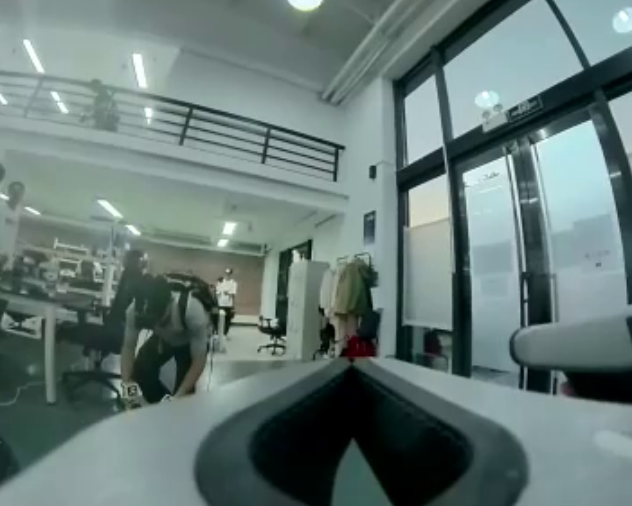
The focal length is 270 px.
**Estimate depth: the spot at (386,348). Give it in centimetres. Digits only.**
300.9

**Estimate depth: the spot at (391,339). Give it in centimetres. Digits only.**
305.2

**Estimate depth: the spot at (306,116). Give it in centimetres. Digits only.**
419.7

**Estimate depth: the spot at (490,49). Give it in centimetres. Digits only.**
201.6

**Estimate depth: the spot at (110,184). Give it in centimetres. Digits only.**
344.3

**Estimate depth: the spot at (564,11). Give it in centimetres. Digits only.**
120.7

